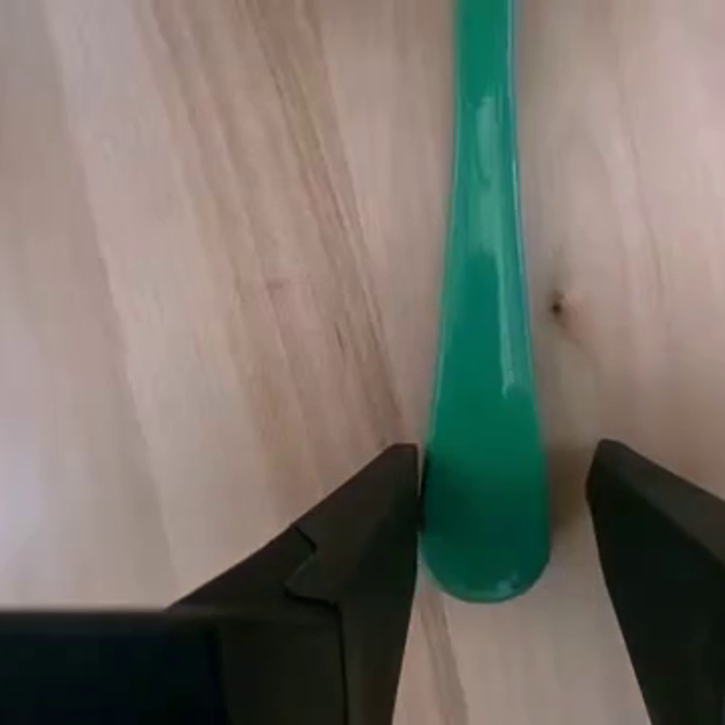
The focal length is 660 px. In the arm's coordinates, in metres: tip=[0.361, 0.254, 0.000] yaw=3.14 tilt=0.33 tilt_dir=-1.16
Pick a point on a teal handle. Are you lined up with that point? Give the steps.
Teal handle: pixel (486, 542)
Where the gripper would land: (513, 474)
Error right in the picture: about -0.004 m
Error up in the picture: about -0.011 m
Picture right, in the arm's axes = (cos(yaw), sin(yaw)) = (cos(3.14), sin(3.14)) = (-1.000, 0.002)
Picture up, in the arm's axes = (-sin(yaw), cos(yaw)) = (-0.002, -1.000)
Move = error right * picture right + error up * picture up = -0.004 * (-1.000, 0.002) + (-0.011) * (-0.002, -1.000) = (0.004, 0.011) m
New position = tip + move = (0.361, 0.254) + (0.004, 0.011) = (0.365, 0.265) m
Length of the move = sqrt(0.004^2 + 0.011^2) = 0.012 m
Lined up (within 0.02 m)? 0.012 < 0.02, so yes
